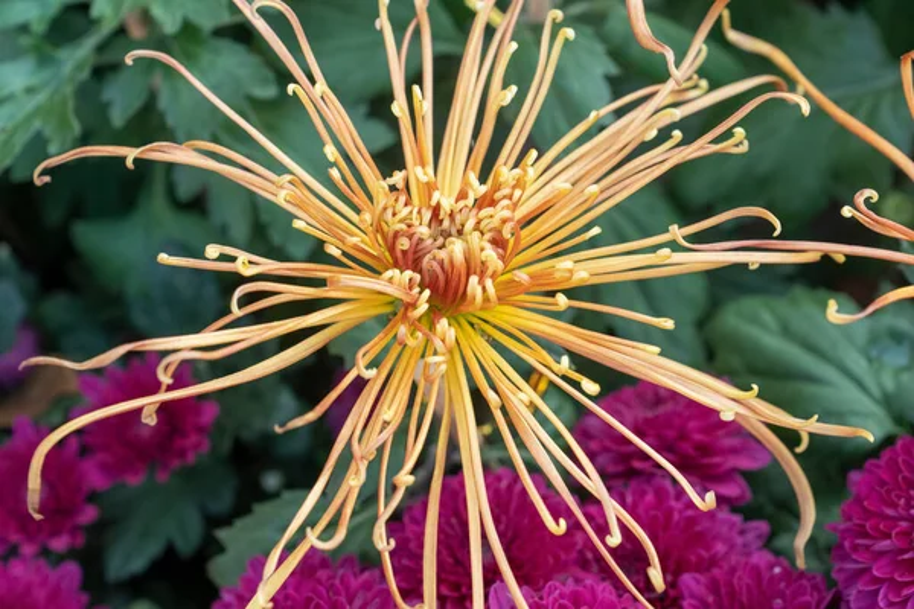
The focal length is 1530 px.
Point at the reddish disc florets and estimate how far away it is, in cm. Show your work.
Position in the image: (451, 233)
Edge pixels: (363, 221), (520, 244)
Apparent span = √((520 − 363)² + (244 − 221)²) = 159 px
Actual span ≈ 3.3 cm
Distance = focal length × actual span ÷ apparent span = 1530 × 3.3 ÷ 159 = 31.8 cm
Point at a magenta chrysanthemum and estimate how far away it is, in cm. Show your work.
Position in the image: (672, 440)
Edge pixels: (581, 419), (765, 465)
Apparent span = √((765 − 581)² + (465 − 419)²) = 190 px
Actual span ≈ 4.4 cm
Distance = focal length × actual span ÷ apparent span = 1530 × 4.4 ÷ 190 = 35.4 cm
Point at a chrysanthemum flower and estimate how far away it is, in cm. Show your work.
Position in the image: (456, 544)
Edge pixels: (392, 556), (568, 515)
Apparent span = √((568 − 392)² + (556 − 515)²) = 181 px
Actual span ≈ 3.9 cm
Distance = focal length × actual span ÷ apparent span = 1530 × 3.9 ÷ 181 = 33.0 cm
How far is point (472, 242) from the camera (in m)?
0.314
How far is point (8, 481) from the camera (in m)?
0.387
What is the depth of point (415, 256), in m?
0.317
